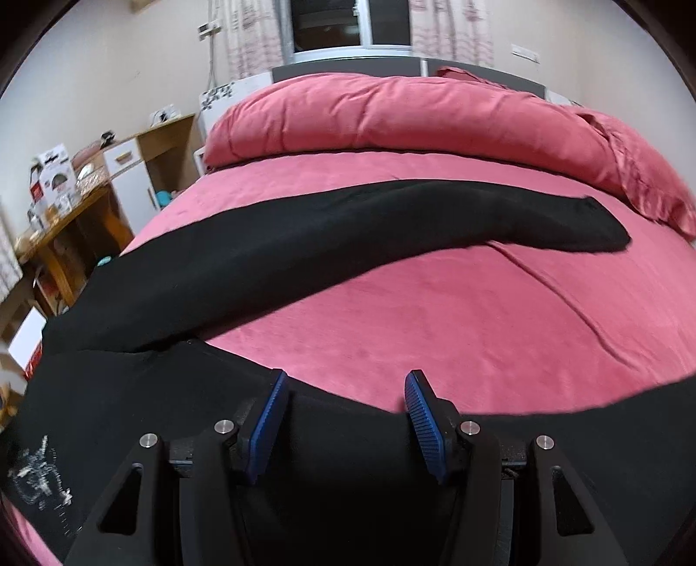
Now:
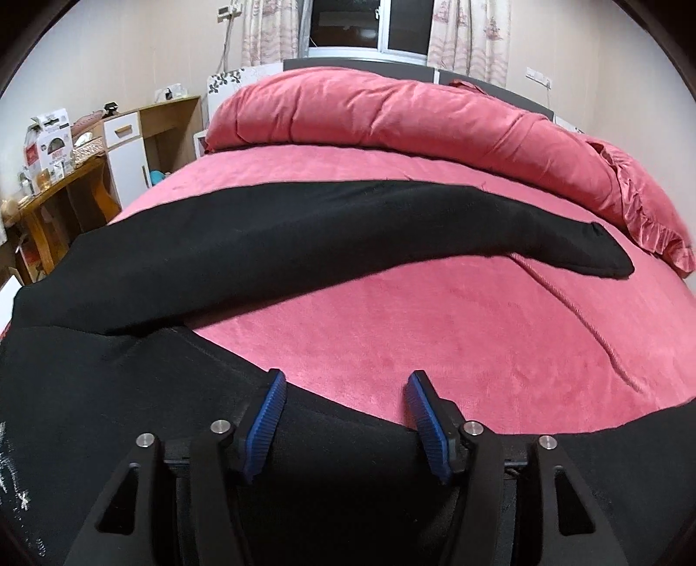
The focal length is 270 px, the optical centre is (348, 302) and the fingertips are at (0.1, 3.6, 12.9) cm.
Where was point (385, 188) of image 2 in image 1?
[367, 193]
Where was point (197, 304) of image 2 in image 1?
[207, 318]
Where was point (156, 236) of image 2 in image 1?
[166, 263]
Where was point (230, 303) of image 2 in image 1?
[234, 315]
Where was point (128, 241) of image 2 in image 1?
[141, 268]
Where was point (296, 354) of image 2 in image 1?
[287, 352]
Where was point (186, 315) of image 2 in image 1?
[198, 328]
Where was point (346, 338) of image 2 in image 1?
[328, 336]
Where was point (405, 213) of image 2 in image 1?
[385, 215]
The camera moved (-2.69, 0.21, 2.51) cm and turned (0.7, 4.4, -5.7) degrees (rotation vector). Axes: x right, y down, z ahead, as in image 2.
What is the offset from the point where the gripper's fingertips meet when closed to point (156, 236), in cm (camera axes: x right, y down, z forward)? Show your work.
In image 1: (166, 263)
Lens distortion: too large to triangulate
Depth ≈ 20.1 cm
Right of the camera ≈ -18.2 cm
Down from the camera ≈ -6.3 cm
Offset = (right, down, depth) - fingertips = (-18.2, -6.3, 20.1) - (0.1, 3.6, 12.9) = (-18.3, -9.9, 7.2) cm
If I closed now, would that point be between the fingertips? no
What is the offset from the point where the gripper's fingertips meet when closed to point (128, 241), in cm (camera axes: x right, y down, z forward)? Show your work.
In image 1: (141, 268)
Lens distortion: too large to triangulate
Depth ≈ 19.7 cm
Right of the camera ≈ -22.2 cm
Down from the camera ≈ -6.1 cm
Offset = (right, down, depth) - fingertips = (-22.2, -6.1, 19.7) - (0.1, 3.6, 12.9) = (-22.3, -9.7, 6.8) cm
If I closed now, would that point be between the fingertips? no
